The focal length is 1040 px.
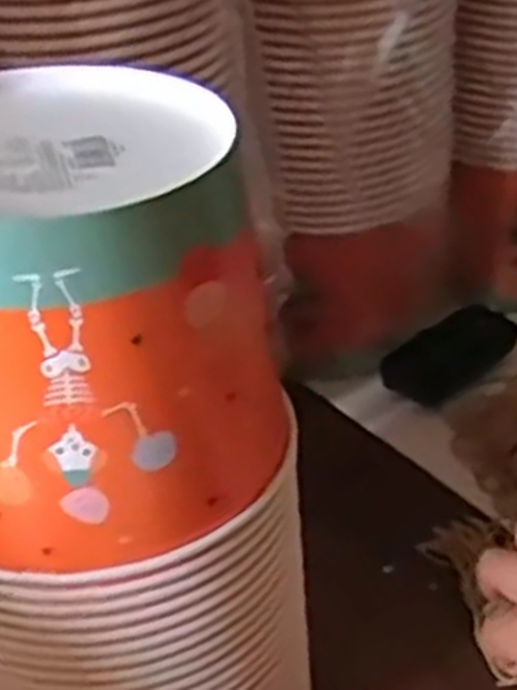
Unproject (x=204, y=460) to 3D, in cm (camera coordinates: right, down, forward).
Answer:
(-1.9, 4.2, 37.1)

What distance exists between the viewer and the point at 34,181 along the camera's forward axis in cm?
35.6

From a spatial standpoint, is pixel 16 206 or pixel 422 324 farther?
pixel 422 324

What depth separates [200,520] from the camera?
37.8 cm

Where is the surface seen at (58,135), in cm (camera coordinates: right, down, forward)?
(-7.2, -7.6, 38.6)

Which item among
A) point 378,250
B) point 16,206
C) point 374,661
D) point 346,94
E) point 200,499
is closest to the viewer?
point 16,206

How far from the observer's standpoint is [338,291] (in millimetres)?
711

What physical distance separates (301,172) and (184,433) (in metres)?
0.304

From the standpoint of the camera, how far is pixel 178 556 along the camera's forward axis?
376mm

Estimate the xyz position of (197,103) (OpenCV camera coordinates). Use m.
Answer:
(-0.022, -0.087, 0.383)

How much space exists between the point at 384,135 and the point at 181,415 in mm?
329

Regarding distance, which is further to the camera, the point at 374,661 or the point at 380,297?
the point at 380,297

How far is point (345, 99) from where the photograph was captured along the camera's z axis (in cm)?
60.9

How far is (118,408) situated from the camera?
34.3 centimetres

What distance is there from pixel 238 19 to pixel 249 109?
48 mm

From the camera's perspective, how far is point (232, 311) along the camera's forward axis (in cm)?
36.5

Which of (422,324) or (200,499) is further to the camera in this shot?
(422,324)

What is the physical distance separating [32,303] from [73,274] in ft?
0.050

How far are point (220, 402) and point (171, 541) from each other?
5.4 cm

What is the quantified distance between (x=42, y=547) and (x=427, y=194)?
40.2 cm

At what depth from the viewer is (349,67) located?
23.63 inches

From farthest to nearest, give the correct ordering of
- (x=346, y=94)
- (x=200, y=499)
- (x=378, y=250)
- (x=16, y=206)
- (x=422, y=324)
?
(x=422, y=324) → (x=378, y=250) → (x=346, y=94) → (x=200, y=499) → (x=16, y=206)

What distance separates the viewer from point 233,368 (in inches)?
14.57
